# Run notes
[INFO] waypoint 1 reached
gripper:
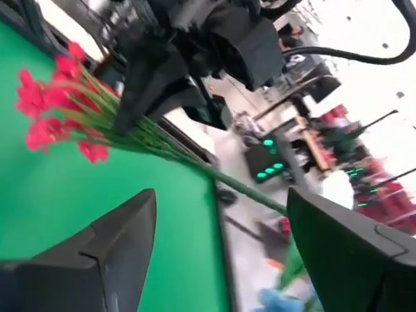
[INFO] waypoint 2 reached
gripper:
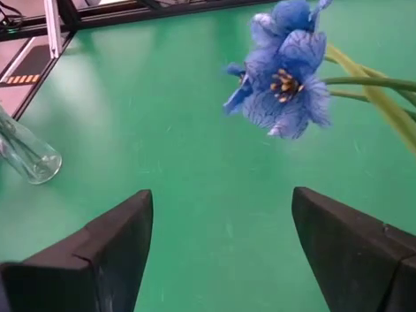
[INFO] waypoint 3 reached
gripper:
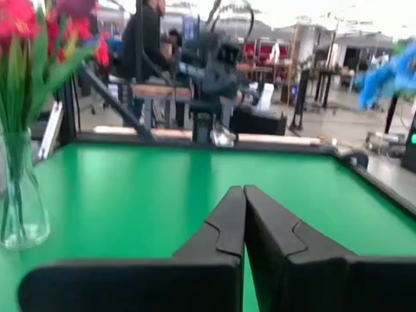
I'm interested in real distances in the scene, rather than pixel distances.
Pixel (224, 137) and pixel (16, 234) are 0.57 m apart.
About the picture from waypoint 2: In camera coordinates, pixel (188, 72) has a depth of 0.51 m.
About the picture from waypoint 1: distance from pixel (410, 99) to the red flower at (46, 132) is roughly 4.46 m
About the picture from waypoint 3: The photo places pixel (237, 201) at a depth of 0.09 m.
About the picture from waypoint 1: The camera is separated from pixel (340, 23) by 4.78 m.
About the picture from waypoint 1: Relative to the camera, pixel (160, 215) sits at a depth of 0.52 m.
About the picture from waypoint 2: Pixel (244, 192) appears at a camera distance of 0.35 m.
